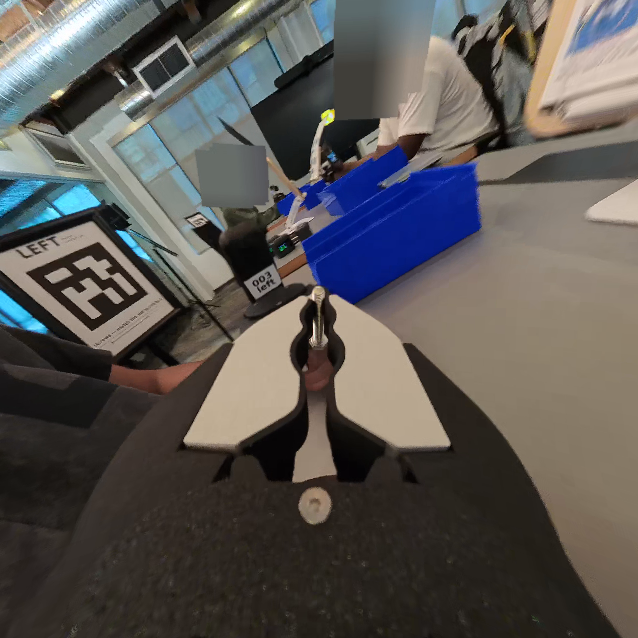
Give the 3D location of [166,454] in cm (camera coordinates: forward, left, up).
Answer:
(6.1, 3.5, -3.1)

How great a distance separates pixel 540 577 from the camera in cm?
4.3

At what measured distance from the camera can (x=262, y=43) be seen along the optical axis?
156.81 inches

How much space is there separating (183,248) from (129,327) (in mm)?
4888

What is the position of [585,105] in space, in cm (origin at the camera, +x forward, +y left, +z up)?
(25.0, -24.7, 19.8)

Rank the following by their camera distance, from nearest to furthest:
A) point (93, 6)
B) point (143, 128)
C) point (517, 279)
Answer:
1. point (517, 279)
2. point (93, 6)
3. point (143, 128)

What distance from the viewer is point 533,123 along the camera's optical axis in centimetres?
32.1

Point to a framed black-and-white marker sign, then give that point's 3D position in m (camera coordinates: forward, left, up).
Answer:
(86, 287), at (0.577, 0.503, 0.069)

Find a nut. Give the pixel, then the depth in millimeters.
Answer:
(318, 342), 135 millimeters

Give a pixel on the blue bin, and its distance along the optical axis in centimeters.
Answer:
[397,242], 43.0 centimeters

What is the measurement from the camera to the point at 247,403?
0.073 metres

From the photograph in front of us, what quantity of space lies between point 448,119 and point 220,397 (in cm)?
148.0

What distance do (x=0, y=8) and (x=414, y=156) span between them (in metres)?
3.001

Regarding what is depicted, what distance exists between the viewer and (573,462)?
16.8 cm

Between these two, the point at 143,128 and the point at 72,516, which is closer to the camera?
the point at 72,516

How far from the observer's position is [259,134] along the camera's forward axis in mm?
4368

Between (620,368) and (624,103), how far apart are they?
0.718 feet

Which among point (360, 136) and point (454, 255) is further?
point (360, 136)

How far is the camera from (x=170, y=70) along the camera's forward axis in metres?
3.349

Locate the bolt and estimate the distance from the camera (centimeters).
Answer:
(317,319), 12.9 centimeters

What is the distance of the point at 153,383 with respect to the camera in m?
0.444
